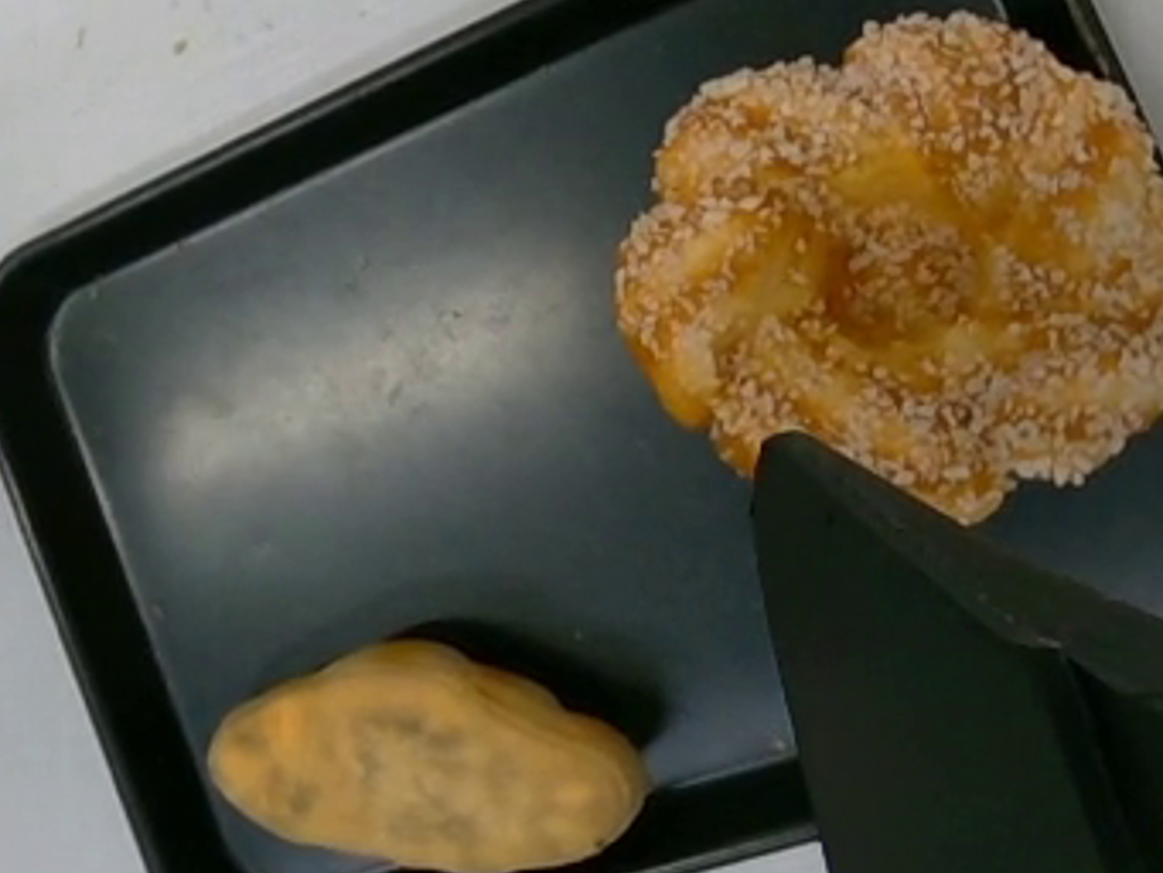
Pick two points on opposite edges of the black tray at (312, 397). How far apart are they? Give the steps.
Actual span ≈ 23.7 cm
Edge pixels: (434, 45), (806, 831)
Span in pixels = √((806 - 434)² + (831 - 45)²) = 870 px
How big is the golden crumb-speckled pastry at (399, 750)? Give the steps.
Actual span ≈ 12.2 cm
Edge pixels: (232, 712), (638, 804)
Span in pixels = √((638 - 232)² + (804 - 712)²) = 416 px
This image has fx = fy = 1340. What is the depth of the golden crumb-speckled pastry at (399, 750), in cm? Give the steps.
Distance = focal length × actual span / span in pixels = 1340 × 12.2 / 416 = 39.3 cm
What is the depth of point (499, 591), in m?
0.40
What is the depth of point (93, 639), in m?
0.42
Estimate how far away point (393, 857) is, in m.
0.38
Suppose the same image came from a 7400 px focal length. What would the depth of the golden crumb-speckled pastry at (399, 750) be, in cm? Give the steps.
Distance = focal length × actual span / span in pixels = 7400 × 12.2 / 416 = 217.0 cm
